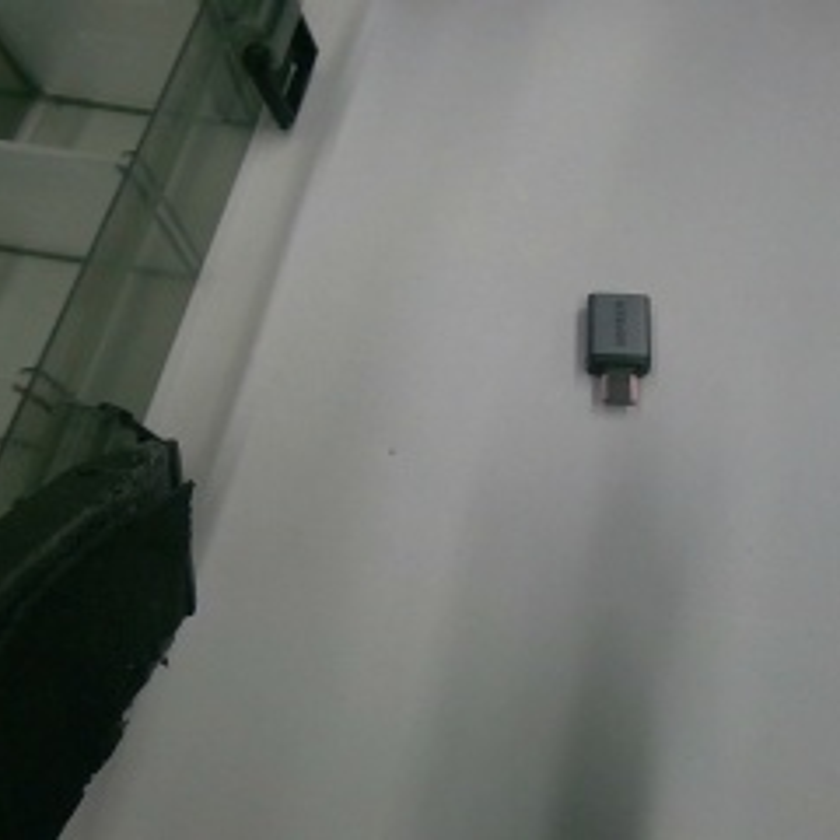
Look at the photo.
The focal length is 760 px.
The length of the small dark USB-style adapter at pixel (617, 323) is about 2.5 centimeters.
The real-world width of the small dark USB-style adapter at pixel (617, 323) is close to 1.3 centimeters.
